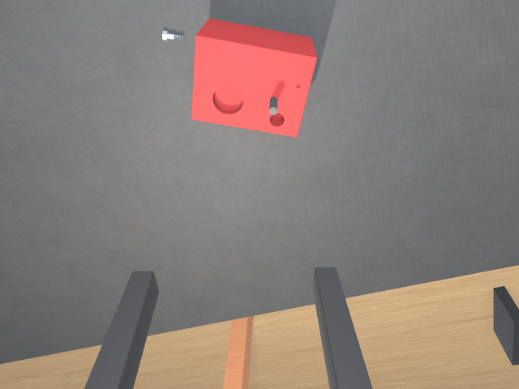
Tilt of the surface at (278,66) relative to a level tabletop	0°
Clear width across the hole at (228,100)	32 millimetres
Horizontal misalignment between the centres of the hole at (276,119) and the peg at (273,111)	22 millimetres
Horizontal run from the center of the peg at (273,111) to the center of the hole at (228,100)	47 millimetres
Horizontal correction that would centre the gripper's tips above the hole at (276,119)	50 millimetres
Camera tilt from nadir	37°
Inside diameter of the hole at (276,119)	15 millimetres
